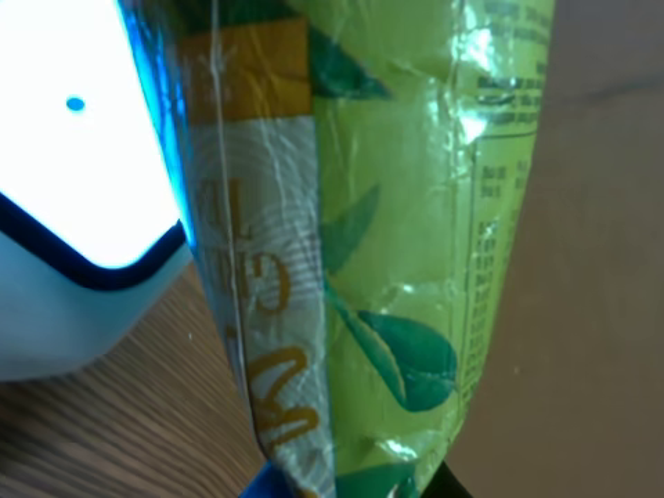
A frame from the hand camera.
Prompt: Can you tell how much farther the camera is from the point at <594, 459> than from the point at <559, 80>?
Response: 17.7 cm.

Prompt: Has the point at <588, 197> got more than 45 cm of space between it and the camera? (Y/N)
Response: N.

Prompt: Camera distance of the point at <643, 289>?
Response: 22.1 cm.

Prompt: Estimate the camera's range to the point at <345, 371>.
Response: 6.2 cm.

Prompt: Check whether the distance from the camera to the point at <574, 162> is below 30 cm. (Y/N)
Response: Y.

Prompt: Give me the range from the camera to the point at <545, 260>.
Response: 23.3 cm.

